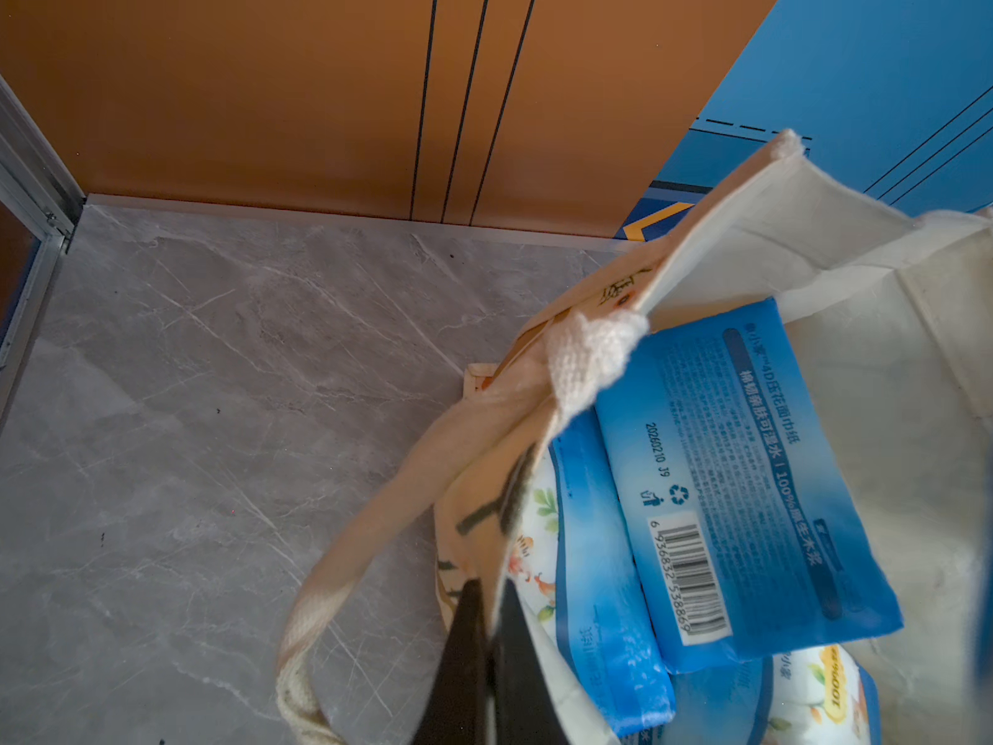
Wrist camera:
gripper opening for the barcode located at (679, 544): 2.1 centimetres
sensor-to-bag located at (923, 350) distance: 19.5 centimetres
